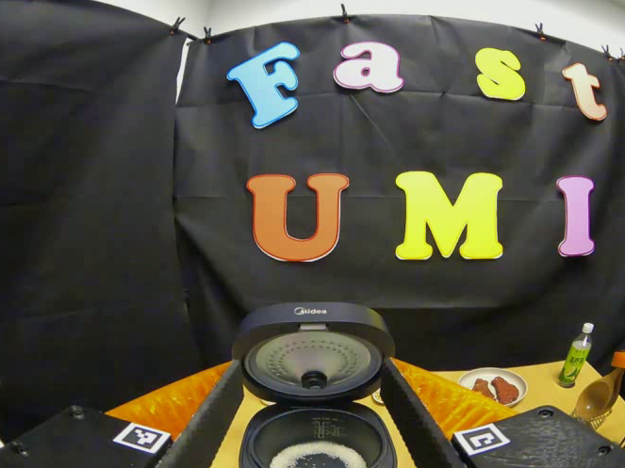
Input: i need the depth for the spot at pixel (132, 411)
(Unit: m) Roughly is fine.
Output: 0.08 metres
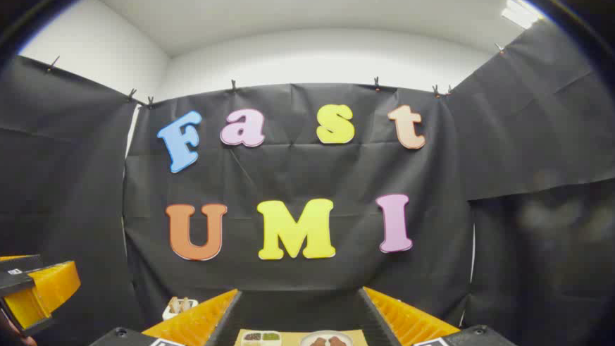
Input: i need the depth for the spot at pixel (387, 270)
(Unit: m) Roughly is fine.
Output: 0.94 metres
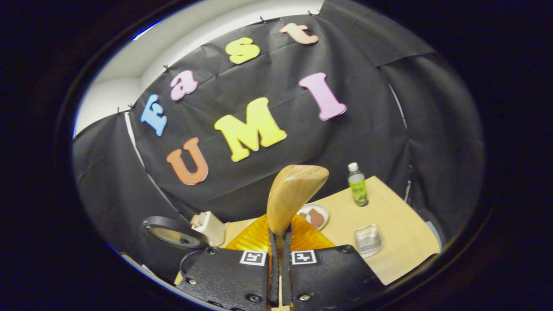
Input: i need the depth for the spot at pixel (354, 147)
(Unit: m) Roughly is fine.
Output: 0.71 metres
